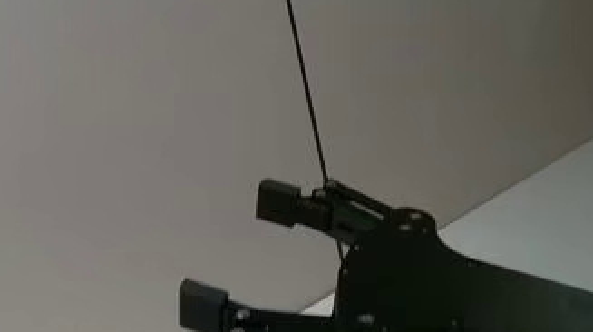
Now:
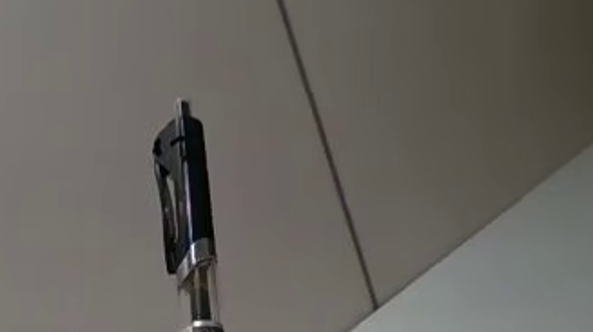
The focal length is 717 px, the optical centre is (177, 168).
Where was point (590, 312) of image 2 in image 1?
hidden
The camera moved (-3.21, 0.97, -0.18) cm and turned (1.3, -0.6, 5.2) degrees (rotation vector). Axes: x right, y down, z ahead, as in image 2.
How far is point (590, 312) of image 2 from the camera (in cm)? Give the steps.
Same point in image 1: hidden, so can't triangulate
Estimated depth ≈ 53.0 cm
